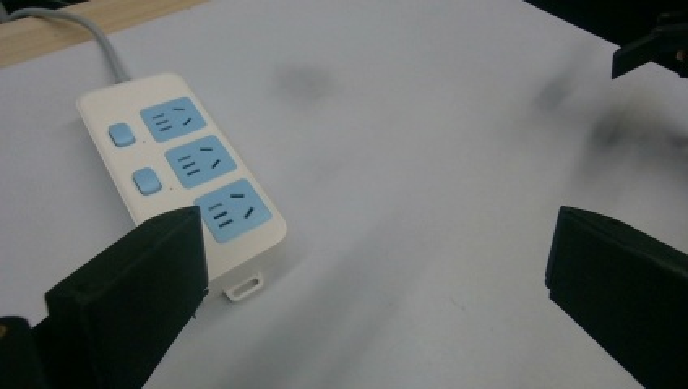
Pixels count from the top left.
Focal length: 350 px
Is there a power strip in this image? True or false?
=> true
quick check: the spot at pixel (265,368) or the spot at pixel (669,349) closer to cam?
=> the spot at pixel (669,349)
